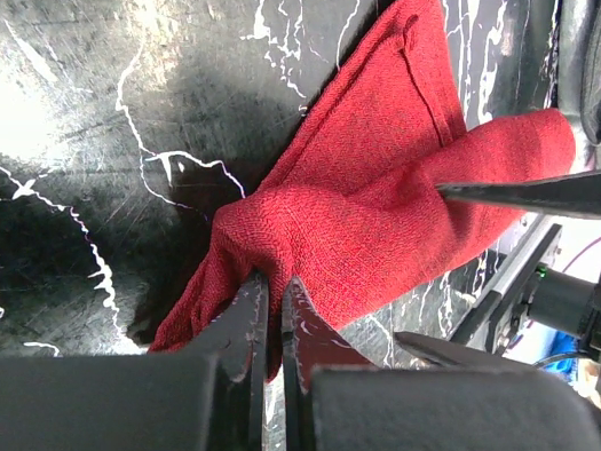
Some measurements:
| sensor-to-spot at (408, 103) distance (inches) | 8.3 |
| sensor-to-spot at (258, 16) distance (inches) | 5.4 |
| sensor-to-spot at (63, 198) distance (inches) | 4.2 |
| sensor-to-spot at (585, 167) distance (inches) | 17.3 |
